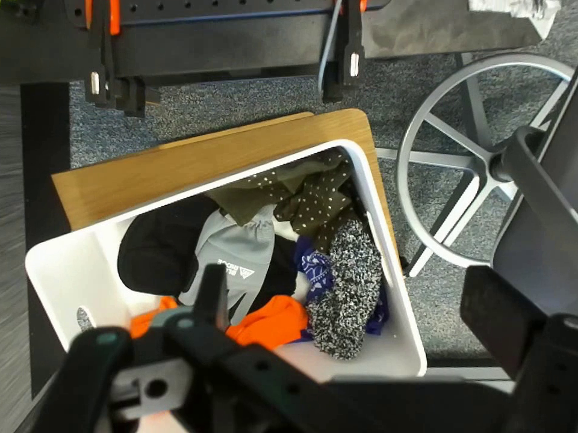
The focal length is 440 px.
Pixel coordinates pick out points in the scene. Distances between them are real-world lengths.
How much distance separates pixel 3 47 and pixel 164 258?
302 mm

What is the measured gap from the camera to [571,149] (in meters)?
0.542

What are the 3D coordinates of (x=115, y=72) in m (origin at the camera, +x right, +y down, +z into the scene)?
(-0.171, -0.142, 0.425)

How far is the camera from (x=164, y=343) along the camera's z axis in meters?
0.110

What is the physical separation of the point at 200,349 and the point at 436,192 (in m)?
1.338

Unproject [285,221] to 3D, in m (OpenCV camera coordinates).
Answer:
(-0.005, 0.006, 0.592)

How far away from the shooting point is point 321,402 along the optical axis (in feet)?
0.259

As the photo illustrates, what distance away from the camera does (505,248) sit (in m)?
0.591

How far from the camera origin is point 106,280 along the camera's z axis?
0.621 m

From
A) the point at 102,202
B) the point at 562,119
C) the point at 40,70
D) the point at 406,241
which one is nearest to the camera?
the point at 40,70

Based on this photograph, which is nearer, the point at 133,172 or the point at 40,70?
the point at 40,70

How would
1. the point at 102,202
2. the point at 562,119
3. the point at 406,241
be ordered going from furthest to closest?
the point at 406,241
the point at 102,202
the point at 562,119

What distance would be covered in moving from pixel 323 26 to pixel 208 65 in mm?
116

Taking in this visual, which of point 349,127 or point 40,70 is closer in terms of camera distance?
point 40,70

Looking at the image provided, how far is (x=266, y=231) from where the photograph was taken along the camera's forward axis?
0.571m

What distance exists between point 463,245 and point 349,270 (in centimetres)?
88.4

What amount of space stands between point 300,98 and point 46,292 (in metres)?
0.937

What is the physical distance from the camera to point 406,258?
54.24 inches

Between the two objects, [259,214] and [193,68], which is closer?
[193,68]

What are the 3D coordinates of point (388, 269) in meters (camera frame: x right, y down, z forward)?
(0.118, 0.063, 0.537)

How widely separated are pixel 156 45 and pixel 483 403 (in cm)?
42.1

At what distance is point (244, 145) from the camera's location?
0.599 metres

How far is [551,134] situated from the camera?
1.819 feet
